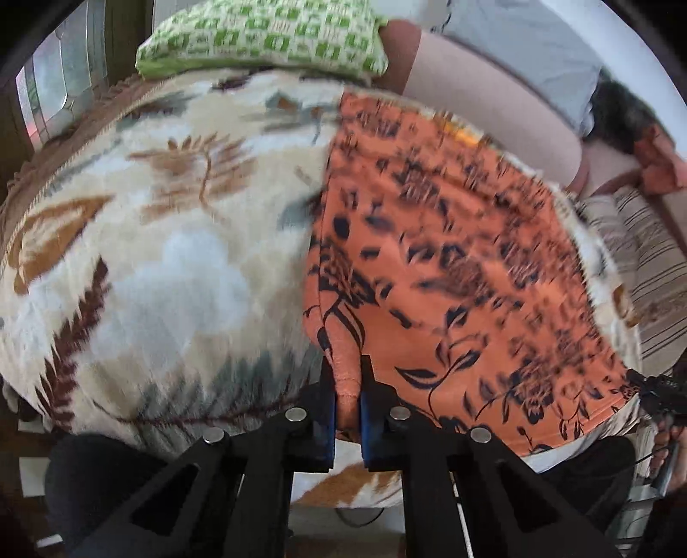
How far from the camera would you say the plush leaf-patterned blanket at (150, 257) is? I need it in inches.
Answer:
around 6.3 in
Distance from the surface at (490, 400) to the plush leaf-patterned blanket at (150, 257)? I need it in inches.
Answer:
around 11.4 in
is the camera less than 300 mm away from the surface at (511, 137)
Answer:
no
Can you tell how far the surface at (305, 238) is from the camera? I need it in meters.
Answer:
around 0.207 m
